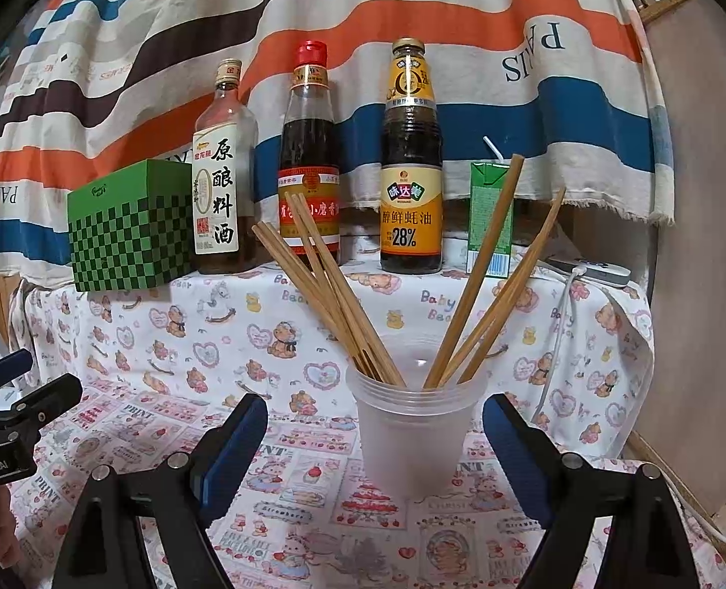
Tell me the distance from the viewpoint to the surface at (586, 392). [centimeters] Digits only.
=> 26.9
For the surface at (534, 447) and the surface at (156, 274), whose distance to the camera is larger?
=> surface at (156, 274)
Is the surface at (498, 263) nearer than 60cm to the camera or not?
=> Yes.
